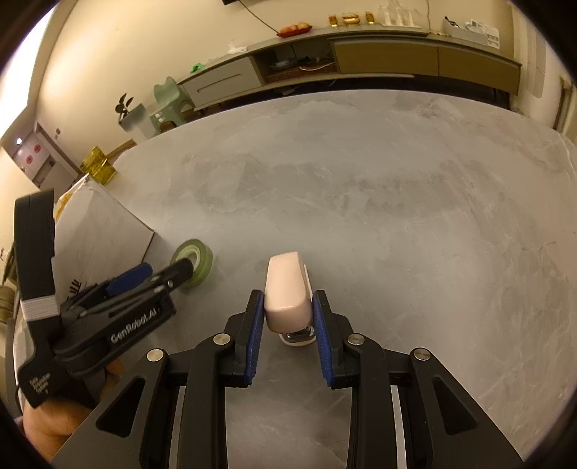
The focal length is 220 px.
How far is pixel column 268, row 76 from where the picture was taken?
approximately 114.7 centimeters
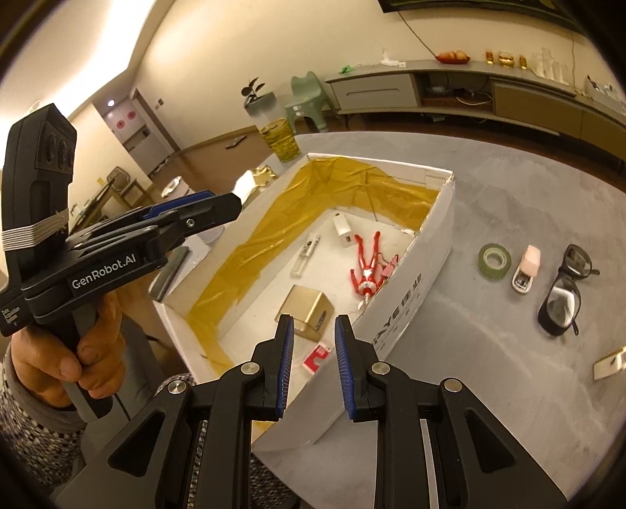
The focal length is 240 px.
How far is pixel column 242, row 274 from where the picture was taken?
approximately 34.6 centimeters
